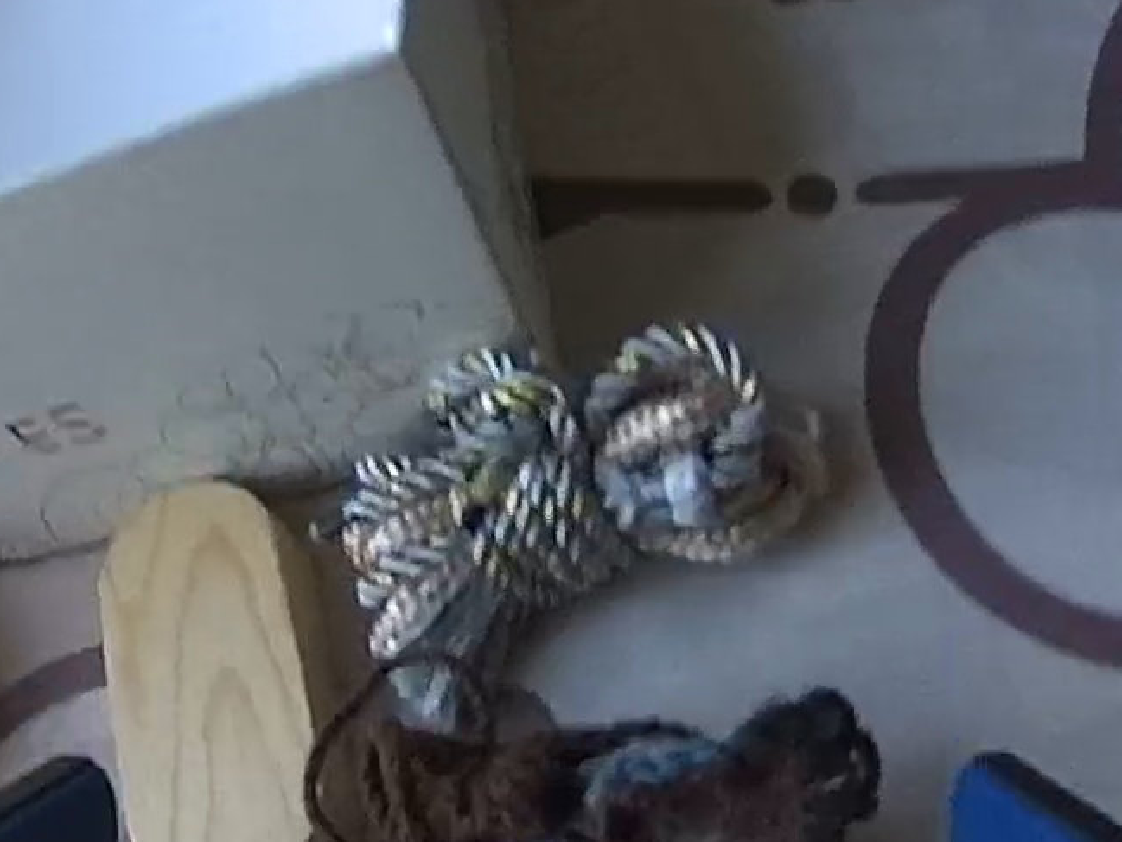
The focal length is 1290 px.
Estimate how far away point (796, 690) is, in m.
0.240
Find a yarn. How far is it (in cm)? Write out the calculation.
Location: (540, 491)
Edges: (360, 603), (750, 369)
Span in the image = √((750 − 360)² + (603 − 369)²) = 455 px
Real span ≈ 8.6 cm
Depth = focal length × real span / span in the image = 1290 × 8.6 / 455 = 24.4 cm
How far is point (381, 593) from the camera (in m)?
0.242
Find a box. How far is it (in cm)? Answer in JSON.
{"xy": [12, 133], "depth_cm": 37.9}
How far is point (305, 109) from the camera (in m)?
0.186
